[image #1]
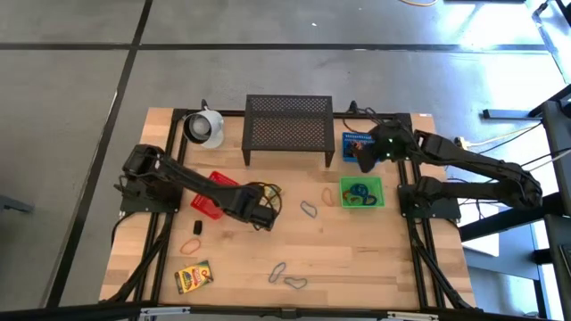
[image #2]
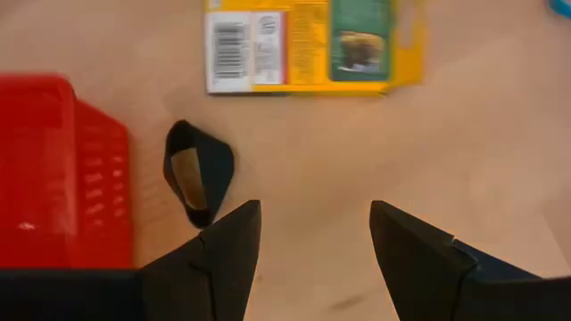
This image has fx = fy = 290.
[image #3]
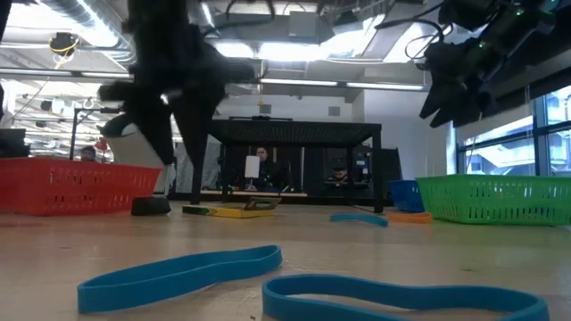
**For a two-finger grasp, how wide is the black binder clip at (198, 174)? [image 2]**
~0.038 meters.

